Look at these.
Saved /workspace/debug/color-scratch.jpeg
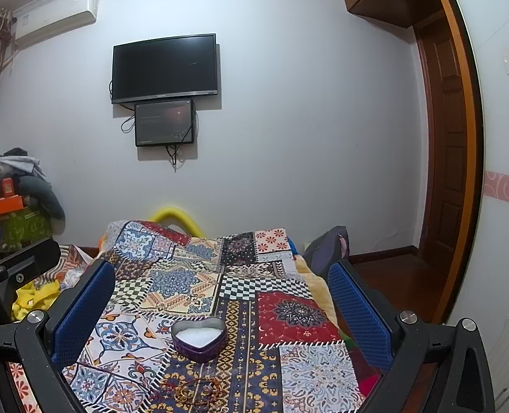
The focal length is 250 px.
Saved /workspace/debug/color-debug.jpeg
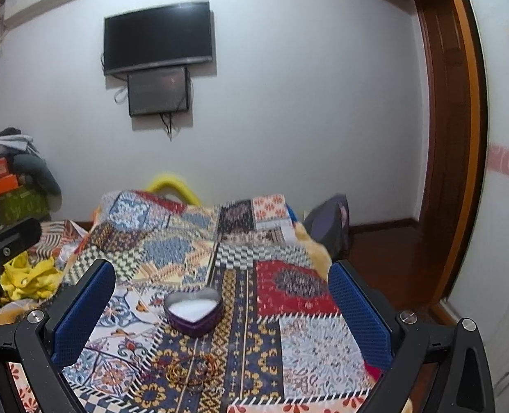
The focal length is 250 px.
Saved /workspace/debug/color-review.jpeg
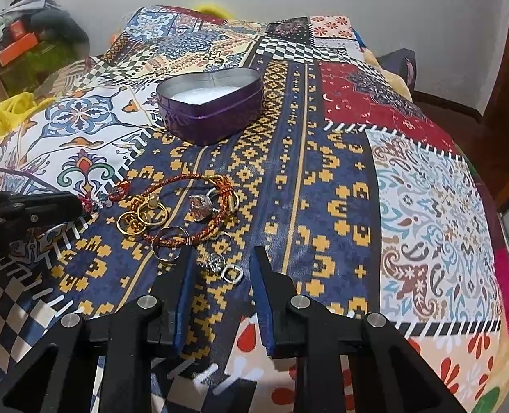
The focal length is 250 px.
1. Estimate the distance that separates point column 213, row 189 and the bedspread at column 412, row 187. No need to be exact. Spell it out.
Fourteen centimetres
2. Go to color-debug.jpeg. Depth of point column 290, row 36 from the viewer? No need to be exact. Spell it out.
One hundred forty-one centimetres
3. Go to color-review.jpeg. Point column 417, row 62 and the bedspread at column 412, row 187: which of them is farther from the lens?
Point column 417, row 62
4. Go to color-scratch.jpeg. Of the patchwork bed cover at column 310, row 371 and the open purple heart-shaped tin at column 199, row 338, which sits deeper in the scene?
The open purple heart-shaped tin
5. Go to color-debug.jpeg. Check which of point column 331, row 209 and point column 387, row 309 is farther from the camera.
Point column 331, row 209
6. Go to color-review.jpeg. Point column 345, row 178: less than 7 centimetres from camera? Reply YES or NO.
NO
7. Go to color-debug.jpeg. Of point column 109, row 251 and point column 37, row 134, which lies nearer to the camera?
Point column 109, row 251
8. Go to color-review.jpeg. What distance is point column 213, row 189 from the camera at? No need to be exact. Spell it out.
Sixteen centimetres
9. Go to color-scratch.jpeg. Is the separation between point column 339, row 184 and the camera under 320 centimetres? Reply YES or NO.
YES
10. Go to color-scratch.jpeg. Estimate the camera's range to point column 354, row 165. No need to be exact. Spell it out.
One hundred seventy-seven centimetres
